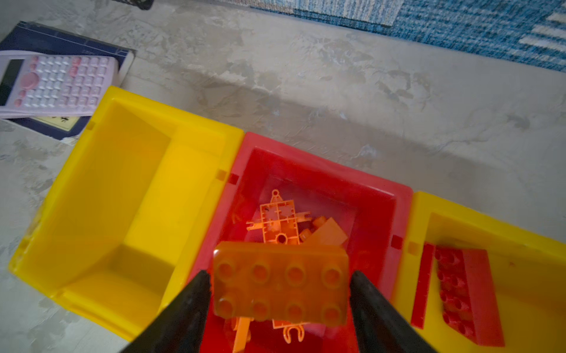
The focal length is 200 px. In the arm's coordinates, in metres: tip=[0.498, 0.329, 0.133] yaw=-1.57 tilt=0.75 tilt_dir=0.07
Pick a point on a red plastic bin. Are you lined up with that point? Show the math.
Red plastic bin: pixel (321, 171)
Where the gripper would land if it went straight down: (277, 287)
Gap right in the picture ≈ 0.029 m
Gap up in the picture ≈ 0.061 m
Picture right, in the arm's axes = (cos(yaw), sin(yaw)) = (cos(-1.57), sin(-1.57)) = (0.001, -1.000)
Picture up, in the arm's axes = (-sin(yaw), cos(yaw)) = (1.000, 0.001)
Move = gap right × picture right + gap up × picture up = 0.029 × (0.001, -1.000) + 0.061 × (1.000, 0.001) = (0.061, -0.029) m
Goal = tip + move = (0.498, 0.329) + (0.061, -0.029) = (0.559, 0.300) m
Length of the move = √(0.061² + (-0.029)²) = 0.068 m
Lined up (within 0.02 m)? 0.068 ≥ 0.02, so no
